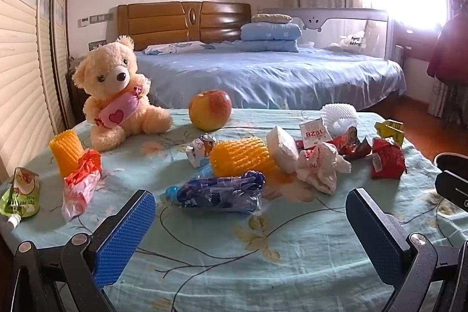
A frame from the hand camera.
<question>Is the teddy bear to the right of the light blue flowered cloth @ [260, 271] or to the left of it, in the image?</question>
<answer>left</answer>
<question>Along the horizontal axis of the image, is the red-white wrapper @ [80, 185] left or right of the light blue flowered cloth @ [260, 271]?</question>
<answer>left</answer>
<question>Express, in the camera's frame, the shift needed to bring the light blue flowered cloth @ [260, 271] to the location of the blue crumpled wrapper @ [219, 196]: left/right, up/down, forward/back. (in inches) Positive means right and up and forward.</question>
<answer>(-1.7, +2.4, +2.3)</answer>
<question>In terms of the image's left and right, which way does the red-white wrapper @ [80, 185] go to reach the apple?</question>
<answer>right</answer>
<question>To get to the teddy bear, which way along the depth axis does the red-white wrapper @ [80, 185] move, closer to the camera or farther from it?</question>
<answer>farther</answer>
